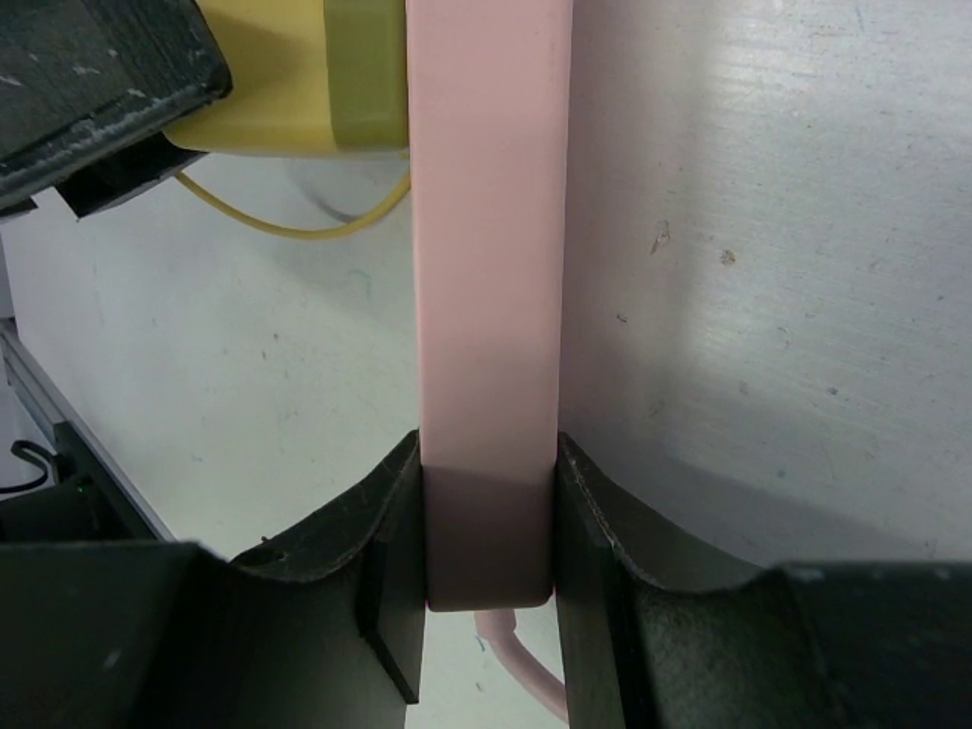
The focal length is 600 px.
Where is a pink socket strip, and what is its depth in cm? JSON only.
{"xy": [488, 59], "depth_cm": 9.5}
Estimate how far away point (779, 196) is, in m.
0.105
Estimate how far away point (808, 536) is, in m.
0.115
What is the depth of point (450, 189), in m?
0.103
